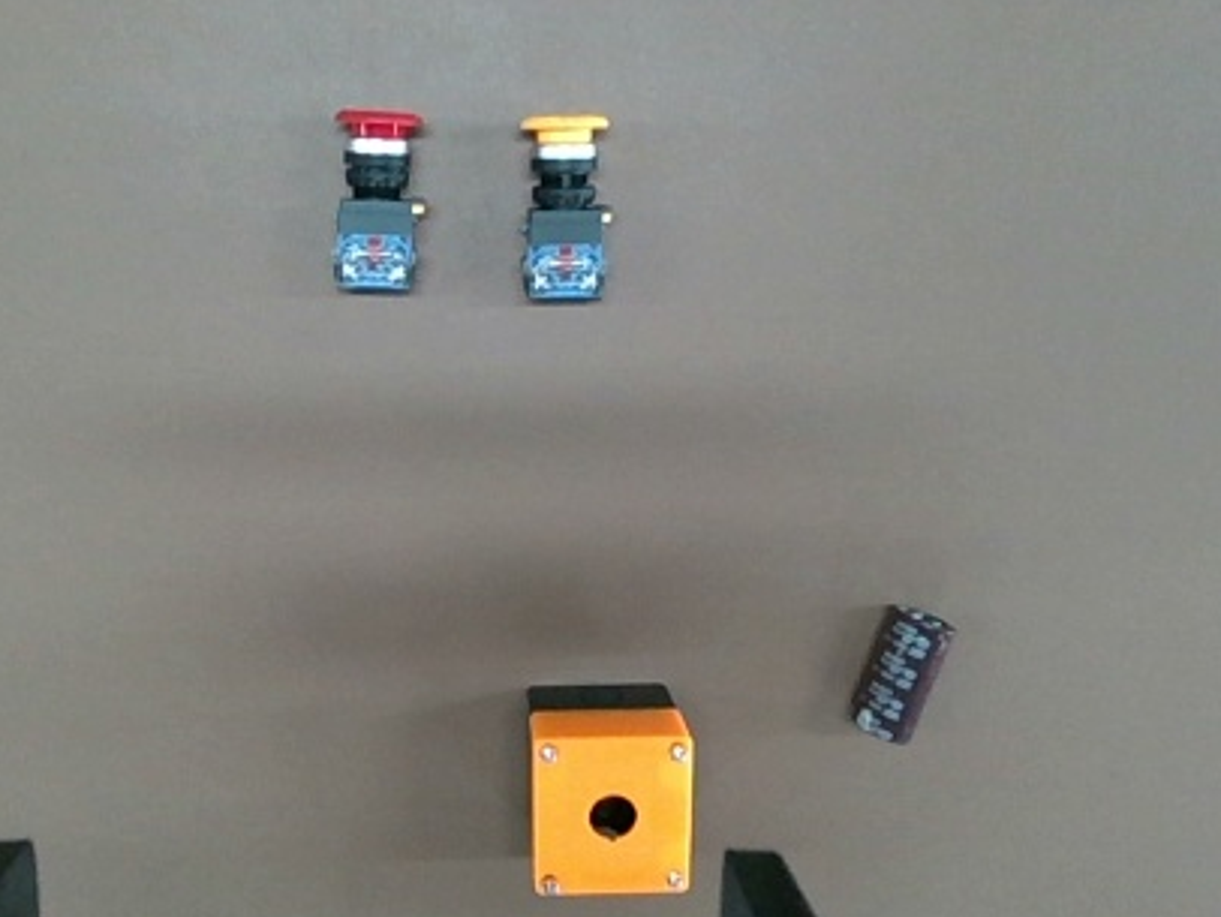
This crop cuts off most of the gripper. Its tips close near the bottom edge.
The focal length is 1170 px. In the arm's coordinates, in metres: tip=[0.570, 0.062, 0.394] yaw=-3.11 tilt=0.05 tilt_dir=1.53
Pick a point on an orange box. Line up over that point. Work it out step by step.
Orange box: pixel (612, 750)
Where the gripper would land: (440, 441)
Offset right in the picture: about 0.077 m
Offset up in the picture: about -0.132 m
Picture right, in the arm's axes = (cos(yaw), sin(yaw)) = (cos(-3.11), sin(-3.11)) = (-1.000, -0.032)
Picture up, in the arm's axes = (-sin(yaw), cos(yaw)) = (0.032, -1.000)
Move = offset right * picture right + offset up * picture up = 0.077 * (-1.000, -0.032) + (-0.132) * (0.032, -1.000) = (-0.081, 0.130) m
Target = tip + move = (0.570, 0.062) + (-0.081, 0.130) = (0.489, 0.192) m
Distance to move = sqrt((-0.081)^2 + 0.130^2) = 0.153 m
Already lined up (within 0.02 m)? 0.153 >= 0.02, so no
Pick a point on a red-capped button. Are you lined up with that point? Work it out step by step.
Red-capped button: pixel (362, 121)
Where the gripper would land: (440, 441)
Offset right in the picture: about -0.031 m
Offset up in the picture: about 0.145 m
Picture right, in the arm's axes = (cos(yaw), sin(yaw)) = (cos(-3.11), sin(-3.11)) = (-1.000, -0.032)
Picture up, in the arm's axes = (-sin(yaw), cos(yaw)) = (0.032, -1.000)
Move = offset right * picture right + offset up * picture up = -0.031 * (-1.000, -0.032) + 0.145 * (0.032, -1.000) = (0.036, -0.144) m
Target = tip + move = (0.570, 0.062) + (0.036, -0.144) = (0.606, -0.082) m
Distance to move = sqrt(0.036^2 + (-0.144)^2) = 0.148 m
Lined up (within 0.02 m)? 0.148 >= 0.02, so no
